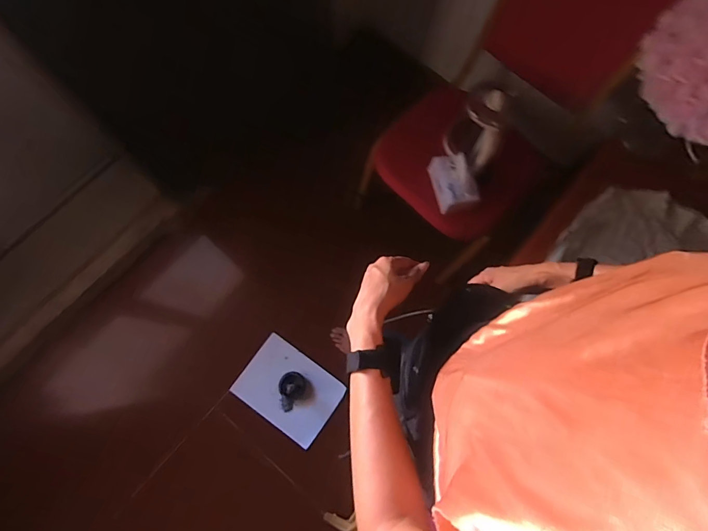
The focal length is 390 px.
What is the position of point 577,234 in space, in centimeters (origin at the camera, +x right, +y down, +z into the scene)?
(51.3, -7.2, 89.5)

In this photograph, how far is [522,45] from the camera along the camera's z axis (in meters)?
1.015

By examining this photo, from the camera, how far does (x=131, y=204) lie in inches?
57.68

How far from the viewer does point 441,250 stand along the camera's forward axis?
5.129 ft

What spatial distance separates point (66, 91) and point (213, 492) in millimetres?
1324

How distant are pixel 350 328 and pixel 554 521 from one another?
0.325m

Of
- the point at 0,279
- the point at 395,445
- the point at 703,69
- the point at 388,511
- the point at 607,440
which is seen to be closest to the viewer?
the point at 607,440

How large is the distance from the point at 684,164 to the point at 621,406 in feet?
3.648

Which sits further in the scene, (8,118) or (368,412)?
(8,118)

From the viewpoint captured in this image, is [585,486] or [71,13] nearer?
[585,486]

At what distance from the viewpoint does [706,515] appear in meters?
0.125

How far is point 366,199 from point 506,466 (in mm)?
1357

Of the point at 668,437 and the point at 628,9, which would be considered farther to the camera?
the point at 628,9

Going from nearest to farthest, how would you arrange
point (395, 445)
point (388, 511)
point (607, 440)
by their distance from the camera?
point (607, 440), point (388, 511), point (395, 445)

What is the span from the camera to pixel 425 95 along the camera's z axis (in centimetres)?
123.7

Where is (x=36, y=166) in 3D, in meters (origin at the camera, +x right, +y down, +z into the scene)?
(-1.063, -0.333, 1.305)

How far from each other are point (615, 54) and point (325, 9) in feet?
2.434

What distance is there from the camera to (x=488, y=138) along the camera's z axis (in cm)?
96.6

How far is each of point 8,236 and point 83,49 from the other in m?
0.698

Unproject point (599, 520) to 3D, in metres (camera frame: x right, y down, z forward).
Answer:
(0.092, 0.095, 0.146)

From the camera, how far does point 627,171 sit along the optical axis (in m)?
1.010

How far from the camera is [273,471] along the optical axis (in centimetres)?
126.3

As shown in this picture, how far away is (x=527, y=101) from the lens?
1126mm
